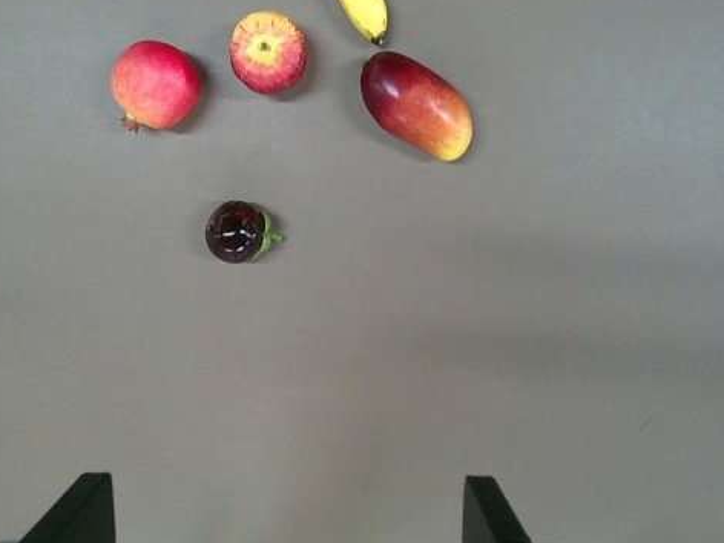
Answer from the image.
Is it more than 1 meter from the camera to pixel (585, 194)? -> no
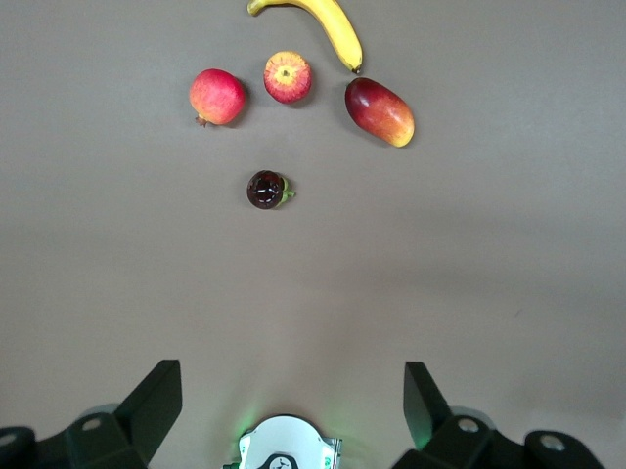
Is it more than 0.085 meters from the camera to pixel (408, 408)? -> yes
